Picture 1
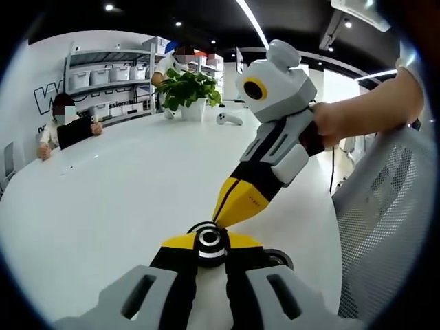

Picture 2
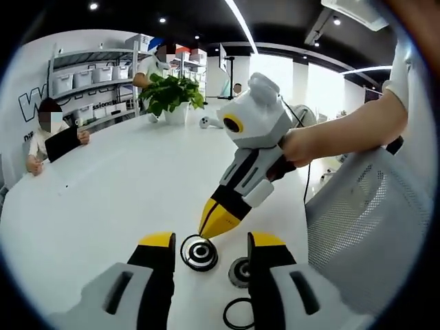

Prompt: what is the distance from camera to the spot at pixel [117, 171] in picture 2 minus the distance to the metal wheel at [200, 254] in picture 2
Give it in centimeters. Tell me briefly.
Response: Close to 18.3 cm.

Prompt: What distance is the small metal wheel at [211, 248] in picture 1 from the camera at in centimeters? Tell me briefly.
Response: That's 11.5 cm.

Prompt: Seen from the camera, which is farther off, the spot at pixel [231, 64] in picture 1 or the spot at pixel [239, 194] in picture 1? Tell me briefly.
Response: the spot at pixel [231, 64] in picture 1

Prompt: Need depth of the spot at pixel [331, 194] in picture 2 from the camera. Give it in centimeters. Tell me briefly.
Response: The camera is 20.8 cm from the spot at pixel [331, 194] in picture 2.

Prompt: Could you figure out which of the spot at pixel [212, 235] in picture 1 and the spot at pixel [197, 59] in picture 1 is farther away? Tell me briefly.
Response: The spot at pixel [197, 59] in picture 1.

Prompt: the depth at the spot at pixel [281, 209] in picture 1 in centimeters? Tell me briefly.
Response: That's 18.3 cm.

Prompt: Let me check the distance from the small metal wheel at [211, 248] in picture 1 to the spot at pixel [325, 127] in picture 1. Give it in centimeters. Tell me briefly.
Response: 17.0 cm or so.

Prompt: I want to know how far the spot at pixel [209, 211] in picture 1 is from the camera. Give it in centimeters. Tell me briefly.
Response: 18.1 cm.

